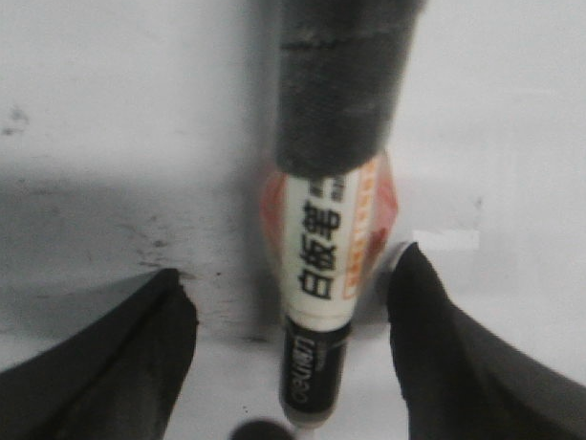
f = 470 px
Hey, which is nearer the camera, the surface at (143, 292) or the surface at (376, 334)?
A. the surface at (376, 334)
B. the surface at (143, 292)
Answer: B
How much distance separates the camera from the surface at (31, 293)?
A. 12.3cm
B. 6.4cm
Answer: A
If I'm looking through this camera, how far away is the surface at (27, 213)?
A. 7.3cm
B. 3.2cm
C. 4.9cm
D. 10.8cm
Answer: D
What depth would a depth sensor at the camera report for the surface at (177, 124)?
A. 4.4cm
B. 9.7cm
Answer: B
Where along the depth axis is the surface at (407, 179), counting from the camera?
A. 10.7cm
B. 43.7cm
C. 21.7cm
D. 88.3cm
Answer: A
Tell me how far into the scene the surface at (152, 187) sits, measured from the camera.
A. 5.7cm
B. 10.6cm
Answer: B
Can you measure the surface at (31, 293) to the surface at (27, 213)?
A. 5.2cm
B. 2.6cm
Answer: B
